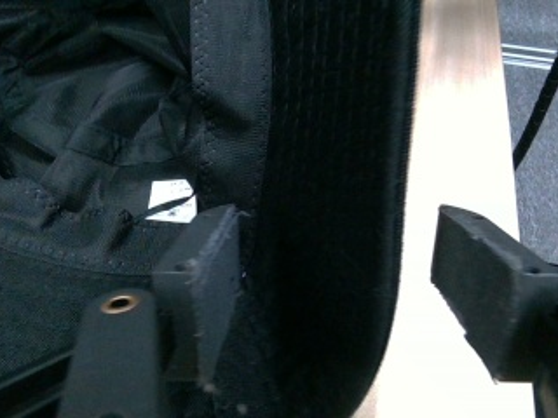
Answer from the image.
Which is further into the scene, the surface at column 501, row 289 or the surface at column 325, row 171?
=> surface at column 325, row 171
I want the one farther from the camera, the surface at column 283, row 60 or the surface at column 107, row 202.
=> surface at column 107, row 202
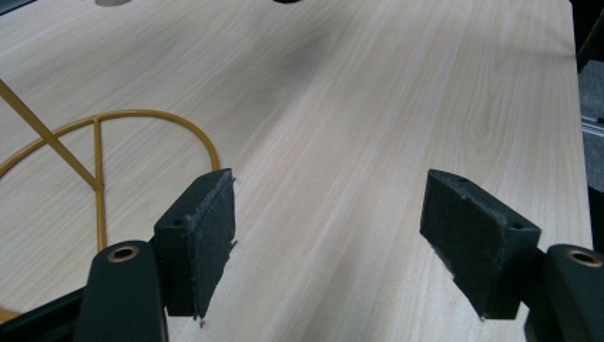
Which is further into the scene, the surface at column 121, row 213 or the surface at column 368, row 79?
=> surface at column 368, row 79
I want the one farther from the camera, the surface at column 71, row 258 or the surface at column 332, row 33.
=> surface at column 332, row 33
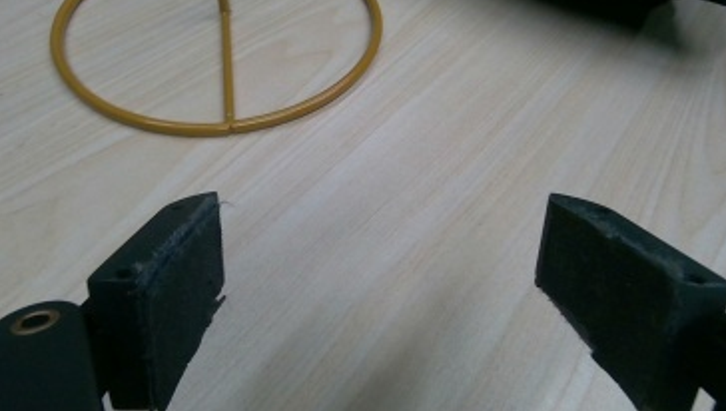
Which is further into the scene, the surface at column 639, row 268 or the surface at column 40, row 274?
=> surface at column 40, row 274
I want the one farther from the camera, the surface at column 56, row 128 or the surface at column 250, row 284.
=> surface at column 56, row 128
